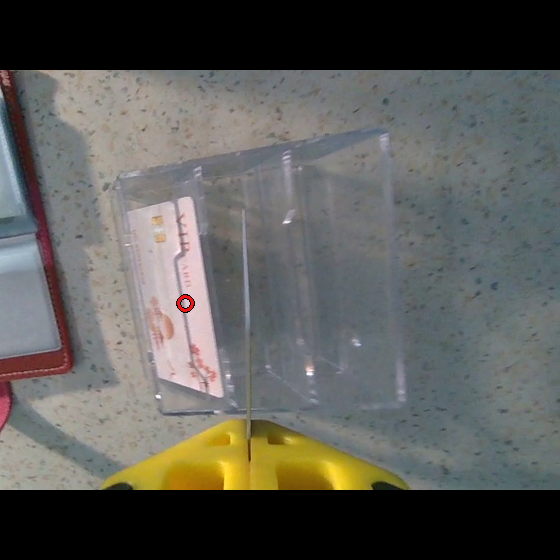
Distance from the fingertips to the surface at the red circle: 3.4 inches.
